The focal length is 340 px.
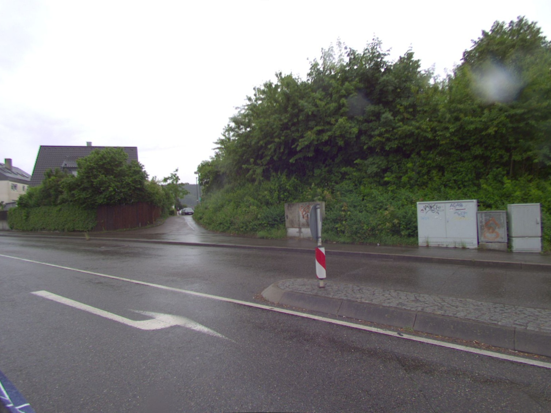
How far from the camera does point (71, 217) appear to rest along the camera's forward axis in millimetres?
22968

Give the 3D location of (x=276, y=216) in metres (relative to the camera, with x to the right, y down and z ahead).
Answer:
(0.02, 0.47, 16.17)

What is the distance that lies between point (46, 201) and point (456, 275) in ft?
85.4

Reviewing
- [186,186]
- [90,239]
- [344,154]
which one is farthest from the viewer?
[186,186]

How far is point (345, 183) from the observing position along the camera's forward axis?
15970mm

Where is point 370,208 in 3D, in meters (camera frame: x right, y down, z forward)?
(3.86, 0.09, 14.05)

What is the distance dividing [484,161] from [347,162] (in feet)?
19.5

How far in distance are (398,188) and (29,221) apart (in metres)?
27.0

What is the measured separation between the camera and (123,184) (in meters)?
22.1

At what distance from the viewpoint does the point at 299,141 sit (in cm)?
1726

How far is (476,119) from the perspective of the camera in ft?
44.4

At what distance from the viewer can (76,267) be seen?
9.64 m

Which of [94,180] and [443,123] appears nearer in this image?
[443,123]

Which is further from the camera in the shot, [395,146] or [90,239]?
[90,239]

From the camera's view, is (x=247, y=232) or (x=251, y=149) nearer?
(x=247, y=232)

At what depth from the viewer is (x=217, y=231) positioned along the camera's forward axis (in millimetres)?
19175

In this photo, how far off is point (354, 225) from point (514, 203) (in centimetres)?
592

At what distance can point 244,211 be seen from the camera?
18.1 meters

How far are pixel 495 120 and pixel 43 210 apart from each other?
2843 cm

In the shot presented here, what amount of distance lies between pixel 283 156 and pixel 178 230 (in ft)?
27.9

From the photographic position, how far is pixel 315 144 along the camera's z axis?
15947 millimetres

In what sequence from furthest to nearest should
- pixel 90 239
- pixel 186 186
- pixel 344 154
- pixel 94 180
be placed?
pixel 186 186, pixel 94 180, pixel 90 239, pixel 344 154

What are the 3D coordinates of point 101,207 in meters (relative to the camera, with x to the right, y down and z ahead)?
(-11.49, 0.08, 22.46)
